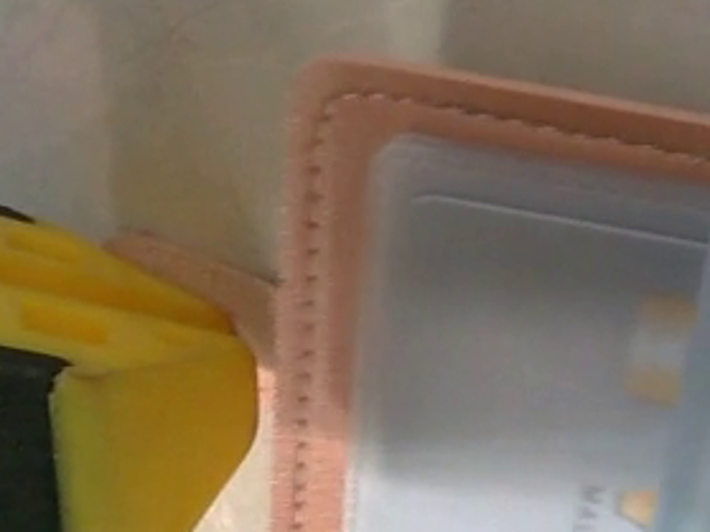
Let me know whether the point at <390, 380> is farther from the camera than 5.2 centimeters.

Yes

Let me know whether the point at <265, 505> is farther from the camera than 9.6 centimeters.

Yes

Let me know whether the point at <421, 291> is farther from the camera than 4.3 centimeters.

Yes

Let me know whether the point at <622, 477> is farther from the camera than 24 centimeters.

No

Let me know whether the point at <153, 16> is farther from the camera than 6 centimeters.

Yes

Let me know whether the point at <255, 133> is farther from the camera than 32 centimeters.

No

